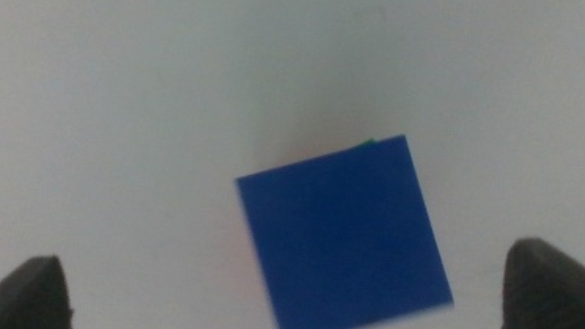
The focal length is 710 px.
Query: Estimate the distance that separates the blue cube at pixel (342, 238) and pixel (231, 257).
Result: 13.7 cm
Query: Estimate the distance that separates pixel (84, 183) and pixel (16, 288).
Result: 24.5 cm
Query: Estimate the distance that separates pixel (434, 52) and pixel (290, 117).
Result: 7.7 cm
